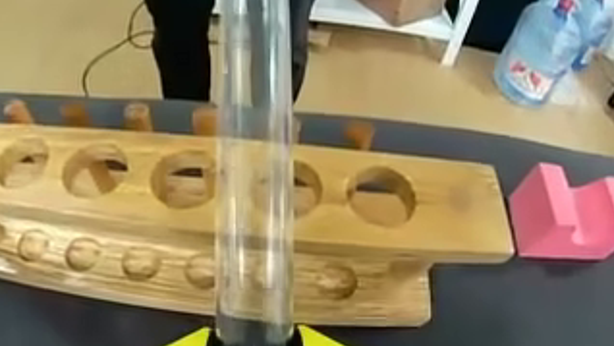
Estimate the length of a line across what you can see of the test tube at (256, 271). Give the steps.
Actual size: about 1.9 cm
Opposite edges: (217, 271), (292, 271)
Size in the image = 292 - 217 = 75 px
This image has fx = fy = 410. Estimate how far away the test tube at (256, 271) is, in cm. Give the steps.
Distance from the camera = focal length * actual size / size in the image = 410 * 1.9 / 75 = 10.4 cm
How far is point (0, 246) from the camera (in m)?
0.17
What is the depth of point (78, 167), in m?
0.12
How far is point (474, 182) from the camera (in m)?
0.12
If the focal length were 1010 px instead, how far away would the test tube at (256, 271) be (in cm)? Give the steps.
Distance from the camera = focal length * actual size / size in the image = 1010 * 1.9 / 75 = 25.6 cm
